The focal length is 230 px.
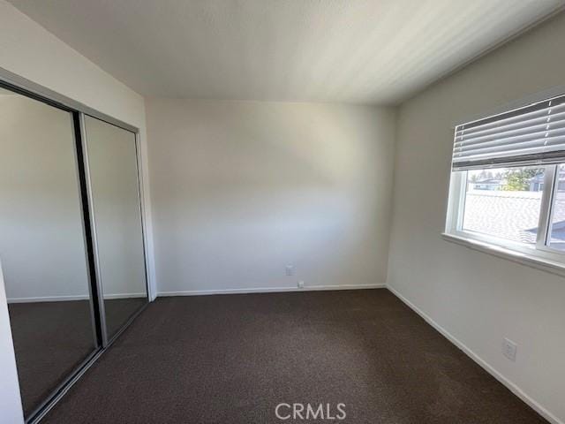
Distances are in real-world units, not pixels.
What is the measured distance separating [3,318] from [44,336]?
124 centimetres

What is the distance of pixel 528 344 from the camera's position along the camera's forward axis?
1.55 m

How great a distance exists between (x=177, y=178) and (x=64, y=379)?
205cm

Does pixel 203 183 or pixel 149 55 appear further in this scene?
pixel 203 183

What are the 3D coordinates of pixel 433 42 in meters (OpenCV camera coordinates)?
(1.07, -1.20, 1.64)

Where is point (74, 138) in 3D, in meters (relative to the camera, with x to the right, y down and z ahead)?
(-1.63, -0.58, 1.82)

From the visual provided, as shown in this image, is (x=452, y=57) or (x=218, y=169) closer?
(x=452, y=57)

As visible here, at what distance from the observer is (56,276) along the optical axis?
2.31m

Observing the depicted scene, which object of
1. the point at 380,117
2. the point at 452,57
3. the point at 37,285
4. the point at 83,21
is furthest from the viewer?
the point at 380,117

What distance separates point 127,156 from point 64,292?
1.52 m

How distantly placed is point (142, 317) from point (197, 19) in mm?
2813

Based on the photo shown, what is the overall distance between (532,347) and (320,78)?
262 cm

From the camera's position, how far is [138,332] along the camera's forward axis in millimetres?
2303

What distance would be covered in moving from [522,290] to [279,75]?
100 inches

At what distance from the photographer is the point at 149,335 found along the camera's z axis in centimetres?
227

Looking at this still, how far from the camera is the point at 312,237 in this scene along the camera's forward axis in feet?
10.3

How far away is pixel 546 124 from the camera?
1451 mm

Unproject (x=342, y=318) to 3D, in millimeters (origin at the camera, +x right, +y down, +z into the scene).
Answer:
(661, 1179, 2562)

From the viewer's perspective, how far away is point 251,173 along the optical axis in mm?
2949

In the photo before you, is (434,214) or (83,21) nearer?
(83,21)

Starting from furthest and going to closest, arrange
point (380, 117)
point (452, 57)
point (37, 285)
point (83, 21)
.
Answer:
point (380, 117)
point (37, 285)
point (452, 57)
point (83, 21)

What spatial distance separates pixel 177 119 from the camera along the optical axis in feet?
9.22

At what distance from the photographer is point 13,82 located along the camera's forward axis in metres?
1.30
